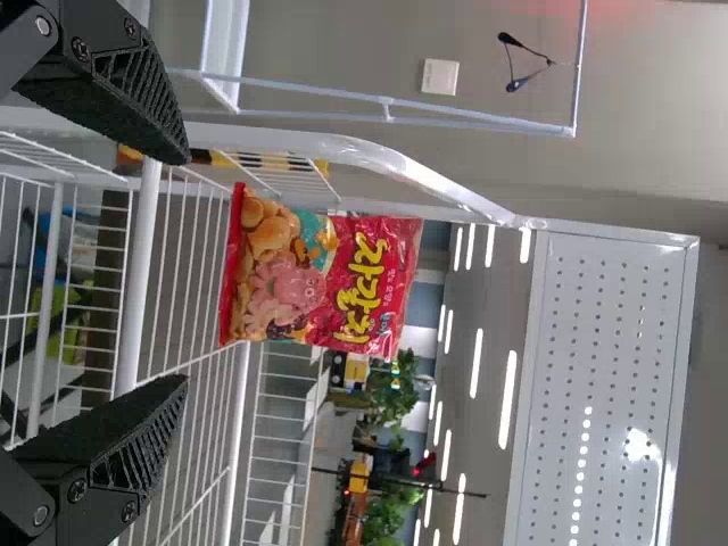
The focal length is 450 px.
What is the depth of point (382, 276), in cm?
50.7
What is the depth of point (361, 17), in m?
1.600
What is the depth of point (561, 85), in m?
1.526
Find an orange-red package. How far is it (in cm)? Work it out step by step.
Location: (312, 279)
Edges: (225, 263), (408, 292)
Span in pixels = sqrt((408 - 225)^2 + (292 - 263)^2) = 185 px
Actual span: about 21.3 cm
Distance from the camera = focal length * actual span / span in pixels = 450 * 21.3 / 185 = 51.8 cm
